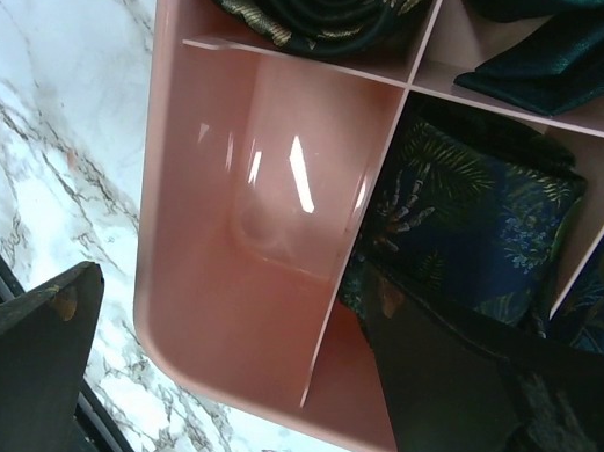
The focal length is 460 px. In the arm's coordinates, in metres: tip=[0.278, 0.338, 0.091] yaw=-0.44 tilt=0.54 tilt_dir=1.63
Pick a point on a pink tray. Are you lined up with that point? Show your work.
Pink tray: pixel (269, 139)
Where the gripper would land: (278, 191)
Offset right in the picture ≈ -0.004 m
Offset up in the picture ≈ 0.025 m
Picture right, in the arm's axes = (cos(yaw), sin(yaw)) = (cos(-0.44), sin(-0.44)) = (0.905, -0.426)
Picture up, in the arm's axes = (-sin(yaw), cos(yaw)) = (0.426, 0.905)
Move = offset right × picture right + offset up × picture up = -0.004 × (0.905, -0.426) + 0.025 × (0.426, 0.905) = (0.007, 0.024) m
Goal = tip + move = (0.278, 0.338) + (0.007, 0.024) = (0.285, 0.362) m
Distance to move = √(0.007² + 0.024²) = 0.025 m
Lined up (within 0.02 m)? 0.025 ≥ 0.02, so no
